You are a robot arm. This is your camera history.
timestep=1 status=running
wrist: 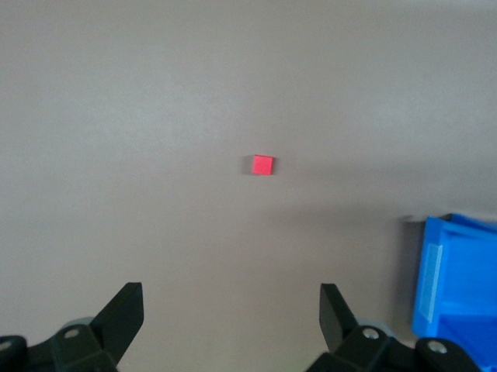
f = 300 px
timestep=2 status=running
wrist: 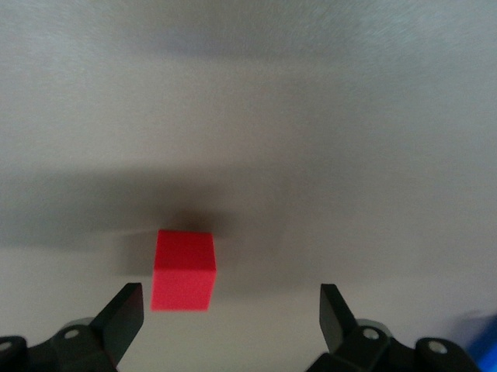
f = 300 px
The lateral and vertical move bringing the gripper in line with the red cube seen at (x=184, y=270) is 1.0 inches to the left and 0.7 inches up.
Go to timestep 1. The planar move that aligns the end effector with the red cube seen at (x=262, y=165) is 1.3 inches to the right and 2.8 inches up.
